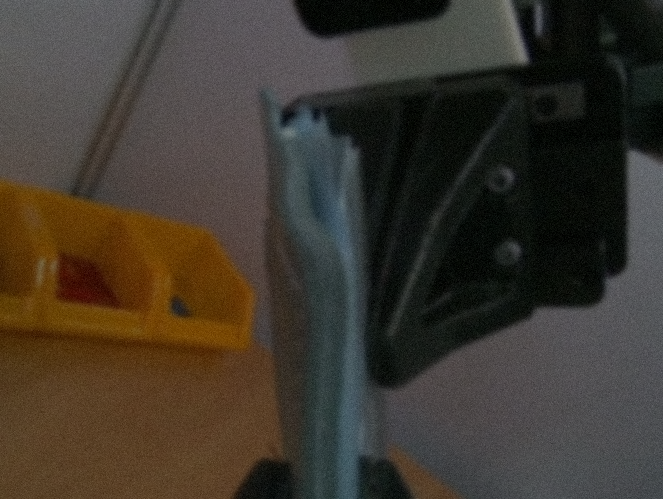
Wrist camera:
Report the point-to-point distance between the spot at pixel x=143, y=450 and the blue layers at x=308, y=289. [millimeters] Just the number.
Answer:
530
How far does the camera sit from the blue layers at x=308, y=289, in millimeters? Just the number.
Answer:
77
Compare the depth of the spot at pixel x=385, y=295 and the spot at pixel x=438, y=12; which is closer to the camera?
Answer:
spot at pixel x=385, y=295
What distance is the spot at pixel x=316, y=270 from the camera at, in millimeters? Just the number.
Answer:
77
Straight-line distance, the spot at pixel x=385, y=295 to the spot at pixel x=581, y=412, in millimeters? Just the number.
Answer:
711
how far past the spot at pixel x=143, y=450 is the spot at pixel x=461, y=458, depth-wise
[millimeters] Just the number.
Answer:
257
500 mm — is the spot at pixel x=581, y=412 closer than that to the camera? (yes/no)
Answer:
No.
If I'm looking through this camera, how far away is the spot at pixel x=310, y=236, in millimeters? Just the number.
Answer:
78
